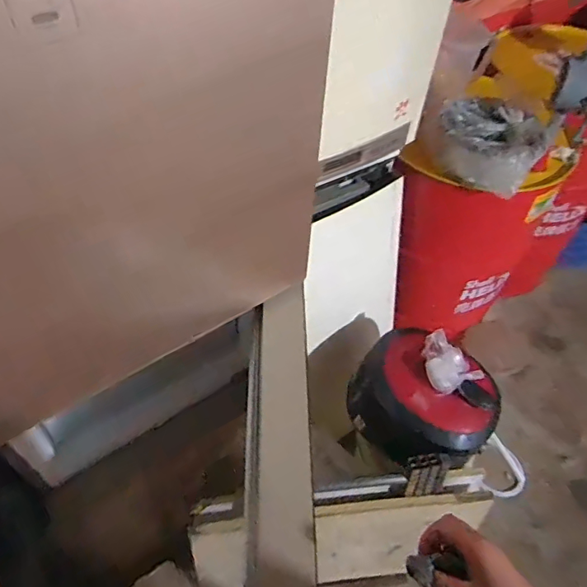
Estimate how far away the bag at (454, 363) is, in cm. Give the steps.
Endpoints: (429, 334), (474, 381)
Actual size: about 15.4 cm
Apparent size = sqrt((474 - 429)^2 + (381 - 334)^2) = 65 px
Focal length: about 500 px
Distance = focal length * actual size / apparent size = 500 * 15.4 / 65 = 118.5 cm
